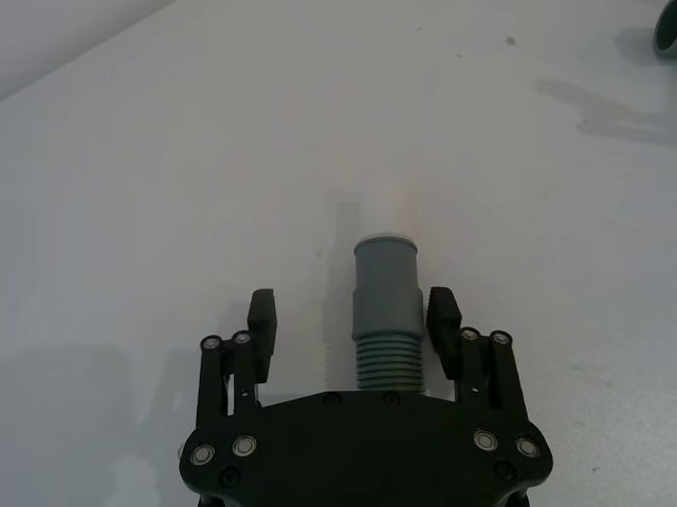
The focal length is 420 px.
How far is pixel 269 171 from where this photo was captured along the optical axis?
206mm

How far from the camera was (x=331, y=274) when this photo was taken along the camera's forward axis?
18.5 cm

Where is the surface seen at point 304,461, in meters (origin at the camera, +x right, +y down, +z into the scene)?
(-0.008, 0.047, 0.095)

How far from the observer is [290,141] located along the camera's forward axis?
21.1cm

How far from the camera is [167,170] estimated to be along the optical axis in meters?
0.211

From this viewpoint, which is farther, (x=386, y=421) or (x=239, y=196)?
(x=239, y=196)

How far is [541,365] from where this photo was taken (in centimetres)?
15.5

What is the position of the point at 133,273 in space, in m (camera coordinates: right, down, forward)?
(-0.093, 0.008, 0.189)

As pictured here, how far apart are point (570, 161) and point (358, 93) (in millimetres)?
109

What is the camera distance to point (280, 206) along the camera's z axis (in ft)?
0.650

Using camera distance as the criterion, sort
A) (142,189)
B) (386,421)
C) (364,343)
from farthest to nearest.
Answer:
(142,189), (364,343), (386,421)

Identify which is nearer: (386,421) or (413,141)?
(386,421)

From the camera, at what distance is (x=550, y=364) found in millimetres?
155

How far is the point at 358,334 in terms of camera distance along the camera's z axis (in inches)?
5.96

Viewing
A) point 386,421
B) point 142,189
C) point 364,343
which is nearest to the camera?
point 386,421

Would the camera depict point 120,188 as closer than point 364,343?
No

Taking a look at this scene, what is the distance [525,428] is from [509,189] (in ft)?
0.381

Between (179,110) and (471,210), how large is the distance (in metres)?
0.163

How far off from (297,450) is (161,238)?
13.4 cm

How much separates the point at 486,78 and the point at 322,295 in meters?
0.141

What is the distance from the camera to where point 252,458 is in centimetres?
9.6

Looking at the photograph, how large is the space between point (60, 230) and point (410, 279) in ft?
0.556

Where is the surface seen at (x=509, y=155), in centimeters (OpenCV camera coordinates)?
(8.1, -4.7, 19.5)
